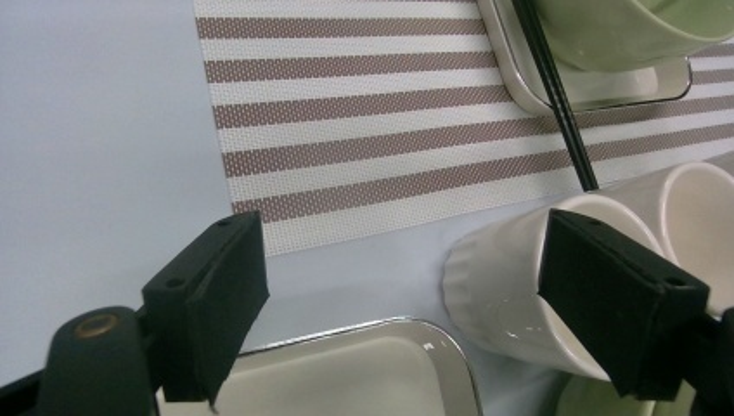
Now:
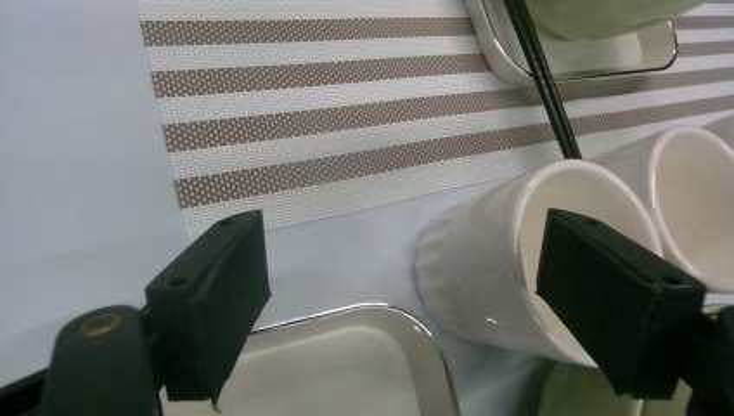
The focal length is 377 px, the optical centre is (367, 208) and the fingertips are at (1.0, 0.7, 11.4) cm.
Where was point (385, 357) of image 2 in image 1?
[413, 366]
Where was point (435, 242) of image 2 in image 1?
[462, 263]
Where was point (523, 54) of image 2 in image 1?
[544, 88]
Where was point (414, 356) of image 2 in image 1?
[441, 364]
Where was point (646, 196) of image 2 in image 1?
[656, 226]
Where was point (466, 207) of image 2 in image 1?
[491, 231]
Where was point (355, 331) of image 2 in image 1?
[386, 342]
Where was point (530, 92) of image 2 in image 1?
[549, 121]
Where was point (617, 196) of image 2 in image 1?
[630, 226]
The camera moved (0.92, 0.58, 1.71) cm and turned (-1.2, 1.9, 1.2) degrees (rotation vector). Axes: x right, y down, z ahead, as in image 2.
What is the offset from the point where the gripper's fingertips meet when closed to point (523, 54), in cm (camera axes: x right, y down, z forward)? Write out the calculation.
In image 1: (544, 88)
Lens distortion: small
Corrected for the turn = (544, 88) rotated by (1.2, -1.9, -1.2) degrees = (528, 78)
Shift in y = 78 − 54 = 24 px
Pixels from centre = 78 − 208 = -130 px
Depth = (focal length × move down − pixels from centre × move ahead) / shift = (377 × 0.58 − (-130) × 1.71) / 24 = (218.66 − (-222.3)) / 24 = 440.96 / 24 = 18.4 cm
Right of the camera = (x − centre x) × depth / focal length = (523 − 367) × 18.4 / 377 = 7.6 cm
Down from the camera = (y − centre y) × depth / focal length = (54 − 208) × 18.4 / 377 = -7.5 cm
Offset = (right, down, depth) − fingertips = (7.6, -7.5, 18.4) − (1.0, 0.7, 11.4) = (6.6, -8.2, 7.0) cm
Between the fingers? no
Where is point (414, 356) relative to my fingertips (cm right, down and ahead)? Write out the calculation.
In image 1: (441, 364)
Lens distortion: small
Corrected for the turn = (441, 364) rotated by (1.2, -1.9, -1.2) degrees = (431, 352)
Shift in x = 431 − 414 = 17 px
Pixels from centre = 431 − 367 = 64 px
Depth = (focal length × move right − pixels from centre × move ahead) / shift = (377 × 0.92 − 64 × 1.71) / 17 = (346.84 − 109.44) / 17 = 237.4 / 17 = 14.0 cm
Right of the camera = (x − centre x) × depth / focal length = (414 − 367) × 14.0 / 377 = 1.7 cm
Down from the camera = (y − centre y) × depth / focal length = (356 − 208) × 14.0 / 377 = 5.5 cm
Offset = (right, down, depth) − fingertips = (1.7, 5.5, 14.0) − (1.0, 0.7, 11.4) = (0.7, 4.8, 2.6) cm
Between the fingers? no
